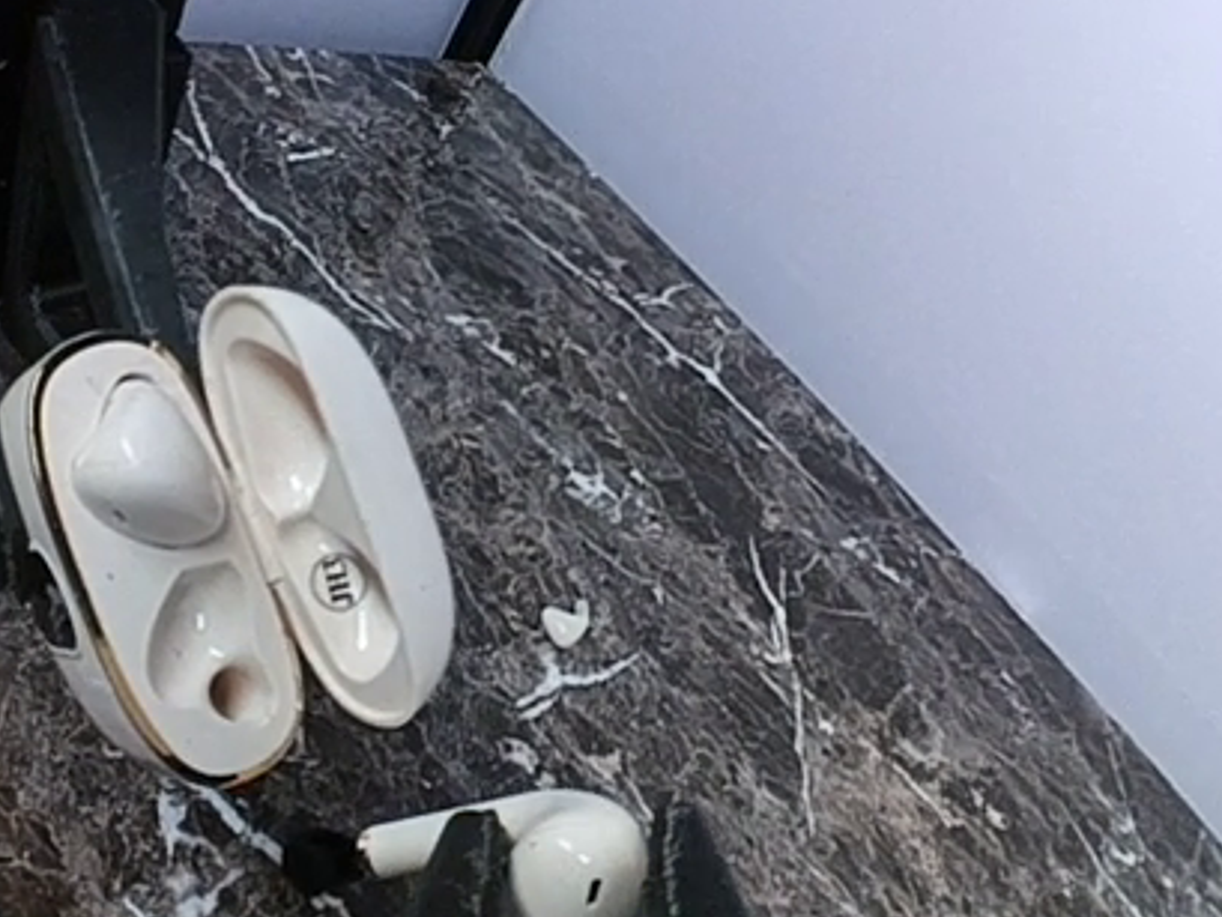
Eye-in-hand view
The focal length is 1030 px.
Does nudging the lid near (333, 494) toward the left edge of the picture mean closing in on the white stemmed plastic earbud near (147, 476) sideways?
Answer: Yes.
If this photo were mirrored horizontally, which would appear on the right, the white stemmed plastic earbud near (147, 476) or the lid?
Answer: The white stemmed plastic earbud.
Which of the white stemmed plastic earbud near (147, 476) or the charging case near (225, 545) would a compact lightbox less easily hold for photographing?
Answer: The charging case.
